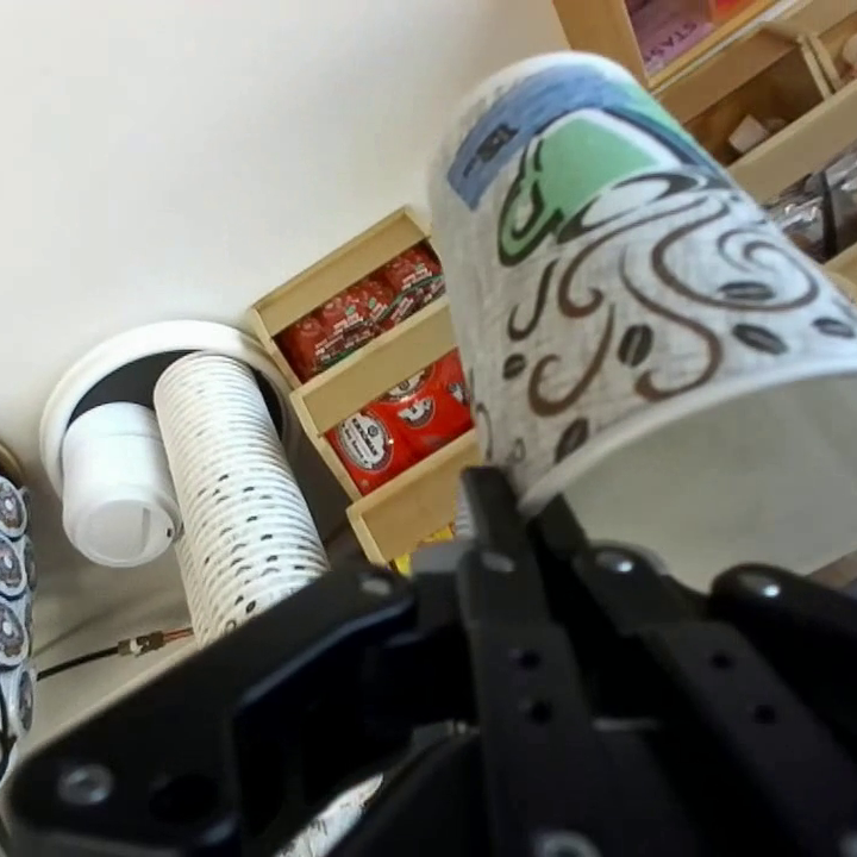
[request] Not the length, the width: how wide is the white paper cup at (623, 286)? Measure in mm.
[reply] Roughly 65 mm.
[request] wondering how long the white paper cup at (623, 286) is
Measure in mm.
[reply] Roughly 126 mm.
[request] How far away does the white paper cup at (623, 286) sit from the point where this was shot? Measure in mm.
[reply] Roughly 146 mm.
